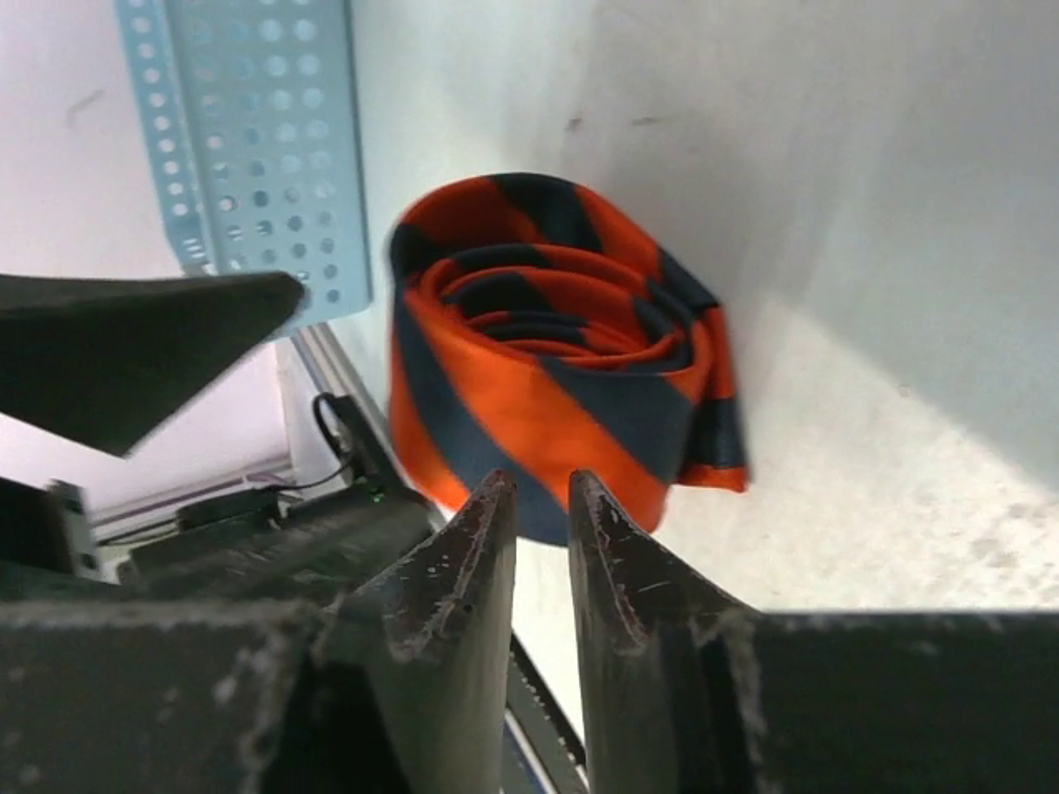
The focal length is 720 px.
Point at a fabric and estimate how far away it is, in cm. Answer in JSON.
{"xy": [563, 373], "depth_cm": 15.3}
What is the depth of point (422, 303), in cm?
16.4
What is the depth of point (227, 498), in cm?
41.9
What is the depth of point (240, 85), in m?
0.320
